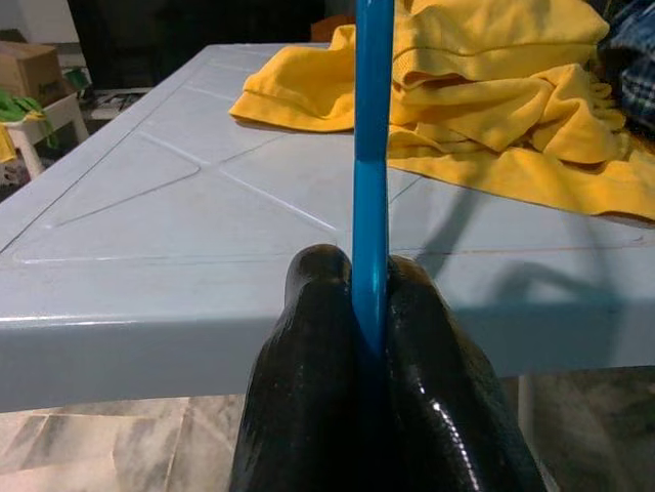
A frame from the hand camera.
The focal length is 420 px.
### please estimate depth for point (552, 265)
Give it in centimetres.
17.0

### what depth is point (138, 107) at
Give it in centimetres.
38.3

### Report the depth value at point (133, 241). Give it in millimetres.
184

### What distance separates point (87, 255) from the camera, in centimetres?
17.4

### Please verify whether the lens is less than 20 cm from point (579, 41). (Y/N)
N

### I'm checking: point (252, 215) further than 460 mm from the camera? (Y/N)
N

